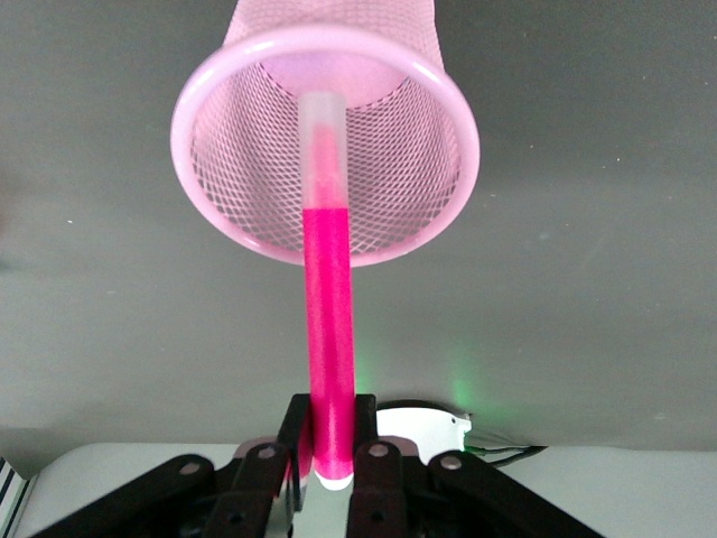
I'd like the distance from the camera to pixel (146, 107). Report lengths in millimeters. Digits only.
220
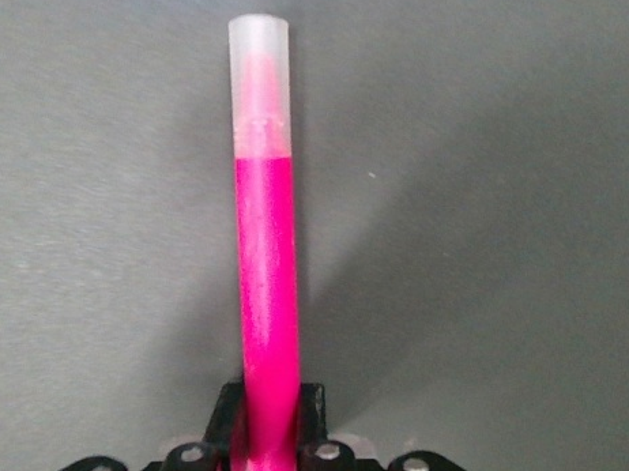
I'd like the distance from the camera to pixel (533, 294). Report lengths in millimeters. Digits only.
166
